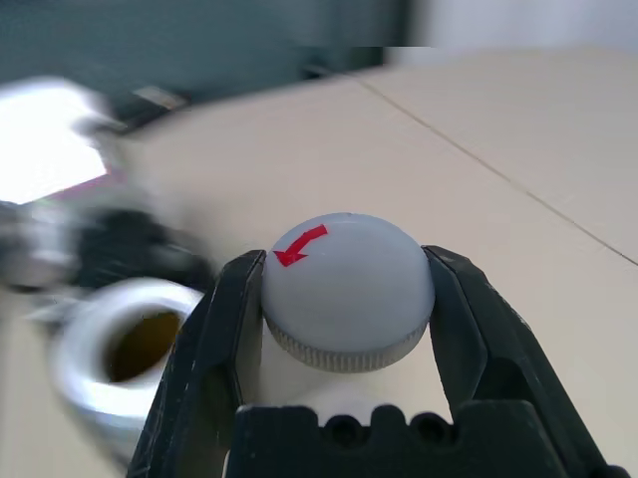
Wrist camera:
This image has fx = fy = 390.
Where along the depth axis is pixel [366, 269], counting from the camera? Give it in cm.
Approx. 11.6 cm.
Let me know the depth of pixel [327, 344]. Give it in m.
Approx. 0.103 m.
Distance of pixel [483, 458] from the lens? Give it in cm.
Approx. 5.6 cm.
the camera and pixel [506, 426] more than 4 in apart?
No.
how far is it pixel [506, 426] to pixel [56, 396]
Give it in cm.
Approx. 37.5 cm.
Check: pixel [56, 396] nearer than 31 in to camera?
Yes.
